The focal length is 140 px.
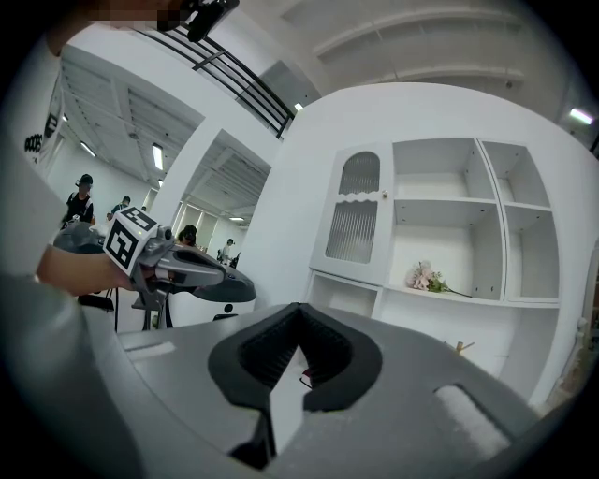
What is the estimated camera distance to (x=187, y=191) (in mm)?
3591

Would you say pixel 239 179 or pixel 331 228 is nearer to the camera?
pixel 331 228

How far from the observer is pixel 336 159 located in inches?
26.15

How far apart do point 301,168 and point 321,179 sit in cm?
30.5

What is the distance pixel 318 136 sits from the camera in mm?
1228

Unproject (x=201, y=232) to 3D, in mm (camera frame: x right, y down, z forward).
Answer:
(-4186, -190, 5300)

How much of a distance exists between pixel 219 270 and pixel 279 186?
4.268ft

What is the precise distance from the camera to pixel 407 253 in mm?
555

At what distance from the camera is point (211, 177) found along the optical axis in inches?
99.04

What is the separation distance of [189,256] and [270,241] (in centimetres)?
96.6

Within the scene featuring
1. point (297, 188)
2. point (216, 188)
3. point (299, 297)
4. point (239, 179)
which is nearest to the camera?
point (299, 297)

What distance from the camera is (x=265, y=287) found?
1054mm

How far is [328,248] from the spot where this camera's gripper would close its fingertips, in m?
0.461

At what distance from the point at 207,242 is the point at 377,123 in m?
6.630

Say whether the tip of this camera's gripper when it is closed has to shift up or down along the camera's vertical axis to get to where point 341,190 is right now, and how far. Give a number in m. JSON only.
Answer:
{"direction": "up", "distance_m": 0.259}

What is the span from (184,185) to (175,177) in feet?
0.370

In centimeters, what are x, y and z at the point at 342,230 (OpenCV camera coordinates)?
(16.3, -2.5, 54.1)

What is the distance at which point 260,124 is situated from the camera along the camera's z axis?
1427mm

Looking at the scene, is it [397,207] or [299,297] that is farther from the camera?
[299,297]

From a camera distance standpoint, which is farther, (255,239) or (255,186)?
(255,186)

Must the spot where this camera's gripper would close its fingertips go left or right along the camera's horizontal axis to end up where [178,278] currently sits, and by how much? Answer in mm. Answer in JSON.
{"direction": "left", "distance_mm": 159}

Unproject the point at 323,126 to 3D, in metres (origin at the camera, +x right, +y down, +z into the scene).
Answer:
(0.237, -1.144, 1.242)

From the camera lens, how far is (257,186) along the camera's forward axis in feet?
8.525

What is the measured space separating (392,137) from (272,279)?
1310 millimetres

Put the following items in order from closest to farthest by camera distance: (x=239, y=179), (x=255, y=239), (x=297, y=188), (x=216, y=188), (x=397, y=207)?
1. (x=397, y=207)
2. (x=297, y=188)
3. (x=255, y=239)
4. (x=239, y=179)
5. (x=216, y=188)

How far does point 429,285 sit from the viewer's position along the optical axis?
38.7 centimetres

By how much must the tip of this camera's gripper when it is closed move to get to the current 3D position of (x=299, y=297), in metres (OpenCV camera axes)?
(-0.002, 0.318, 0.726)
